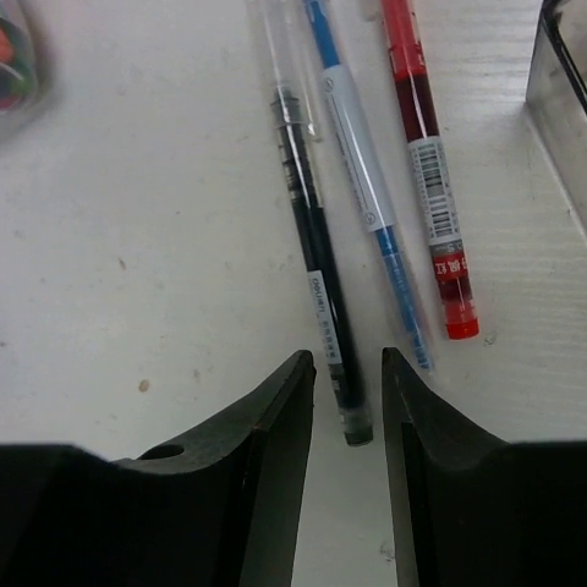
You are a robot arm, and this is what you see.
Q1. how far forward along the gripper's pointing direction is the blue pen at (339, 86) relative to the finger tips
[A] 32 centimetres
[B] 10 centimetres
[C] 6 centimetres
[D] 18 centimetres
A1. [C] 6 centimetres

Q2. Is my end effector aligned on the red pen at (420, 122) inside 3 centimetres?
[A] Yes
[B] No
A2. [B] No

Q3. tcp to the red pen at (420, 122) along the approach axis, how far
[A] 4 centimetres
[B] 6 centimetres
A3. [A] 4 centimetres

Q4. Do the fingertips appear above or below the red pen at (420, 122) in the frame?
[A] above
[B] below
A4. [B] below

